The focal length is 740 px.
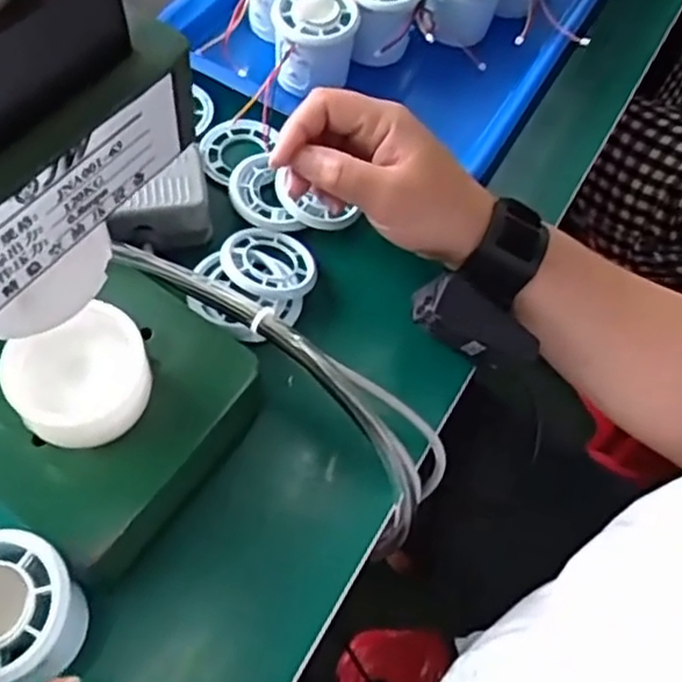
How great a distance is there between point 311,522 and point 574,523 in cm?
27.9

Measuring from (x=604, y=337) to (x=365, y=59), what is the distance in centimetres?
26.4

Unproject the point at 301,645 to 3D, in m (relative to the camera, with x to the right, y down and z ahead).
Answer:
(-0.021, 0.157, 0.396)

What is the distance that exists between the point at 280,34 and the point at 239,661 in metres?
0.377

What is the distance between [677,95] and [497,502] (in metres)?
0.931

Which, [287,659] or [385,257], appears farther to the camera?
[385,257]

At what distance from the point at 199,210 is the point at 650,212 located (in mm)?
624

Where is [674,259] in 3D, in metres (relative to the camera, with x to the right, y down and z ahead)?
(0.382, -0.095, 0.855)

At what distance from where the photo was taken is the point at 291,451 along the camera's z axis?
41.7cm

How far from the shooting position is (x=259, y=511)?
0.411 metres

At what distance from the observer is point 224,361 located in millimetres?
364

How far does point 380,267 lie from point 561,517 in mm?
283

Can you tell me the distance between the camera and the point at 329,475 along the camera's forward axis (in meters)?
0.419

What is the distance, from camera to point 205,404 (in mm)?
354

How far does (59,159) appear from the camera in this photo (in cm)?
16.5

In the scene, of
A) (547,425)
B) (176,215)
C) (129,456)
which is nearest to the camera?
(129,456)

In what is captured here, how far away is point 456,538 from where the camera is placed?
2.021 ft

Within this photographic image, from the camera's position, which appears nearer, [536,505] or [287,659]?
[287,659]

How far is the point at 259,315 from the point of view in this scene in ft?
1.215

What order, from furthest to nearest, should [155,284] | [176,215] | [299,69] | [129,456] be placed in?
1. [299,69]
2. [176,215]
3. [155,284]
4. [129,456]

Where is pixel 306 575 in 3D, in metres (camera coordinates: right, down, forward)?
(-0.019, 0.126, 0.409)

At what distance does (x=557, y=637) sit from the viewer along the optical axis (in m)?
0.361

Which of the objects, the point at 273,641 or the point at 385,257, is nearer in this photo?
the point at 273,641
